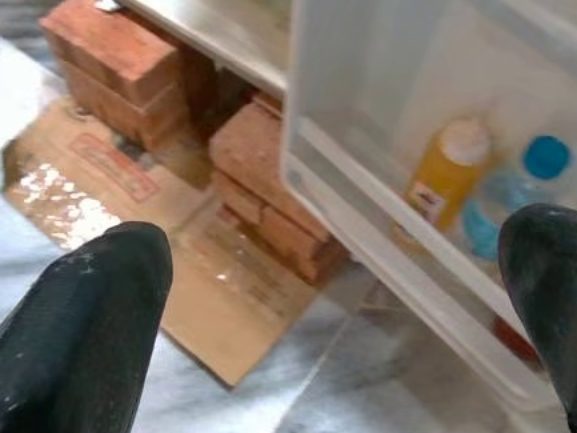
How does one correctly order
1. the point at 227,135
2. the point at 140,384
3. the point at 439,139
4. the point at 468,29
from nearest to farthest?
the point at 140,384 < the point at 468,29 < the point at 439,139 < the point at 227,135

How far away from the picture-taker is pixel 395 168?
52.1 centimetres

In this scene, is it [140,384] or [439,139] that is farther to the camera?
[439,139]

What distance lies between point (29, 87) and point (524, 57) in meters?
0.94

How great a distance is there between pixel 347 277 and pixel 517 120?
1.684 feet

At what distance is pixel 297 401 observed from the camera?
0.77m

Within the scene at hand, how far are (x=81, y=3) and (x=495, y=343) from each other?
0.79 m

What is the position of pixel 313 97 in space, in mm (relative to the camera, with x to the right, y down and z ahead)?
(23, -107, 491)

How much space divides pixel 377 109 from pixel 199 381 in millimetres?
489

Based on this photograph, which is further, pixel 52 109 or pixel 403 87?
pixel 52 109

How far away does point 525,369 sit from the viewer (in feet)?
1.48

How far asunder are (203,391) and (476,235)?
1.624 feet

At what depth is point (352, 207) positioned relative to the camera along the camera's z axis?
51.1cm

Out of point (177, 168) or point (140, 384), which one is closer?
point (140, 384)

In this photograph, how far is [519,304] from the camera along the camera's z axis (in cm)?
9.4

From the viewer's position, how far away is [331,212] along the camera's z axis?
0.54 m

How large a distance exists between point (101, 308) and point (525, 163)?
1.217 ft

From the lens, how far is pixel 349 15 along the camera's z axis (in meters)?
0.42

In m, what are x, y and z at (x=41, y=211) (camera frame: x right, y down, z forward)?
(-0.404, -0.009, 0.902)

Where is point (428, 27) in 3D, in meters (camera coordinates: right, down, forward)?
(0.103, -0.138, 0.393)

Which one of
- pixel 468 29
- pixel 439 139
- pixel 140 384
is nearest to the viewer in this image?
pixel 140 384

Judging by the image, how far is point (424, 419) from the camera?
763 millimetres

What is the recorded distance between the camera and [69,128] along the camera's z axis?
97.5cm
